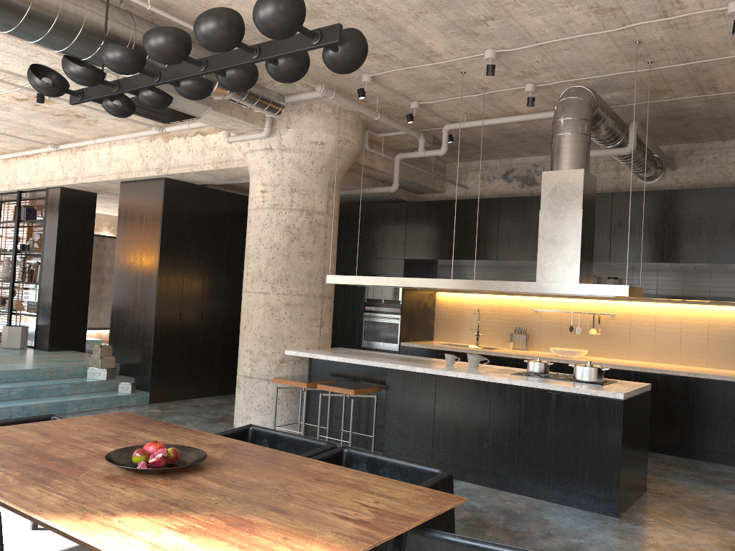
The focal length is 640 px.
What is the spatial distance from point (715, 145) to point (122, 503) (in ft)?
26.7

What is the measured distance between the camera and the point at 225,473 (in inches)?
110

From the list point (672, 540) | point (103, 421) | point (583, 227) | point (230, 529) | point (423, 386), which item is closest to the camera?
point (230, 529)

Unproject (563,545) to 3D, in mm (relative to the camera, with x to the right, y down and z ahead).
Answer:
(1303, 1794, 4226)

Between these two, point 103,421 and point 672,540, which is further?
point 672,540

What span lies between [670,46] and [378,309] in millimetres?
5438

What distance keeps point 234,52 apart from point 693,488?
5547 millimetres

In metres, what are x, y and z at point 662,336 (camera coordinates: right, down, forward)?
(3.81, 0.79, 8.20)

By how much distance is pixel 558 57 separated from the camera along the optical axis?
18.5 feet

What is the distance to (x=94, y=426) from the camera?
3555mm

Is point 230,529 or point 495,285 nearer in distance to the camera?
point 230,529

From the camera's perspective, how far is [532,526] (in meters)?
4.55

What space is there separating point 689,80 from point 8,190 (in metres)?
10.2

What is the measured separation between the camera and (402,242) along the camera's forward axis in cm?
938

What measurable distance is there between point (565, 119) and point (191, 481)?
4.45 metres

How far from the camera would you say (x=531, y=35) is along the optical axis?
5223mm

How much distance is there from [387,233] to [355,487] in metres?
7.02

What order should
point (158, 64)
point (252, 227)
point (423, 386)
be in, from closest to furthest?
1. point (158, 64)
2. point (423, 386)
3. point (252, 227)

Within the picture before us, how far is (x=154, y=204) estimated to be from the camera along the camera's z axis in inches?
339

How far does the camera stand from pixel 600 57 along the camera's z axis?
220 inches

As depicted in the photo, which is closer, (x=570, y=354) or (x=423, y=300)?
(x=570, y=354)

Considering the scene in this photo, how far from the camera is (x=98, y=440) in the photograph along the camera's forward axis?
127 inches

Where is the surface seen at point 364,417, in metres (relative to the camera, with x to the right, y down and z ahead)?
(-0.03, 1.48, 6.65)
